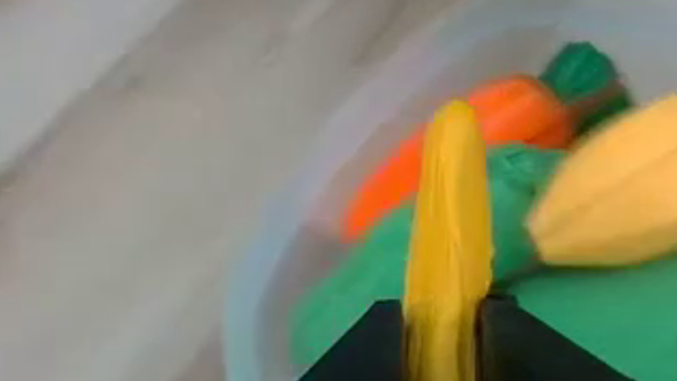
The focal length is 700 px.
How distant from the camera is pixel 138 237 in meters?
0.233

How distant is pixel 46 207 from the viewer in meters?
0.243

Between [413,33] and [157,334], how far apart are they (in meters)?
0.143

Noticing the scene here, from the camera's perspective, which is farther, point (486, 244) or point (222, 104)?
point (222, 104)

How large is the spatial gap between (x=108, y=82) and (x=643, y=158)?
20.0 centimetres

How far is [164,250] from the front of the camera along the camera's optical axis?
0.753 feet

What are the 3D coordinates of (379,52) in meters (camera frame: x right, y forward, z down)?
(0.016, 0.263, -0.052)

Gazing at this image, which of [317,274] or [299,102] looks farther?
[299,102]

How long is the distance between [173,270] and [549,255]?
0.412 ft

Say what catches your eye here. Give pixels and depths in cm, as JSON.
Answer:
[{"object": "orange carrot", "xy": [529, 110], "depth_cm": 18.8}, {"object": "yellow banana", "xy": [671, 173], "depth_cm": 14.0}]

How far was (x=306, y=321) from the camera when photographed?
6.73 inches

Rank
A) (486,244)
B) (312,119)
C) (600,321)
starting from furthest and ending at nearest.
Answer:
(312,119), (600,321), (486,244)

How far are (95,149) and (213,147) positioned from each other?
4.3cm

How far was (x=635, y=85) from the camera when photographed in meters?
0.208

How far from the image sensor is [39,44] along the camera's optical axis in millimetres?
283

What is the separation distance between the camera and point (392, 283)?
0.531 feet

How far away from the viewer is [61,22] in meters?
0.289

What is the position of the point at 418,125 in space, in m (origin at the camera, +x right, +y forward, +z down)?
(0.023, 0.201, -0.019)
